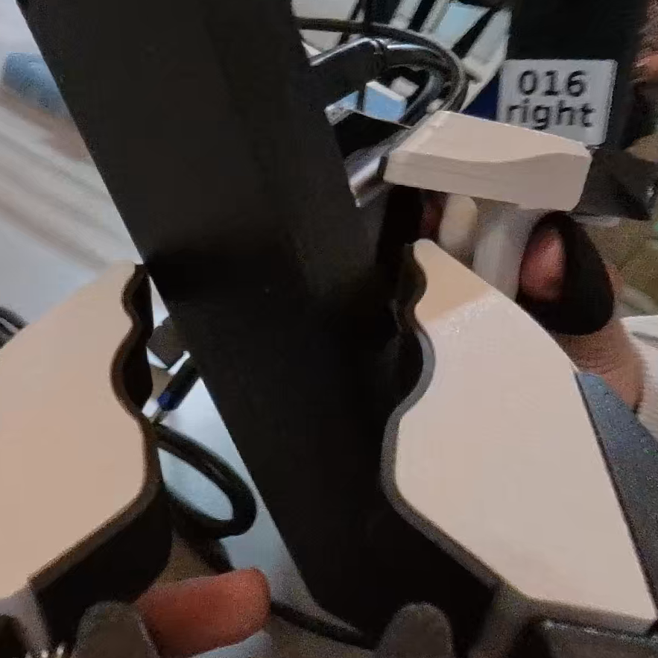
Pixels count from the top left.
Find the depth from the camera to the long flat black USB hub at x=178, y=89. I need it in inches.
3.6
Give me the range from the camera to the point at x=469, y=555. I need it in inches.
2.7
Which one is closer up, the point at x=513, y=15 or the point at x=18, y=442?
point at x=18, y=442
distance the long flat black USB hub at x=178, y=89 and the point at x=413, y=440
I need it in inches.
2.5
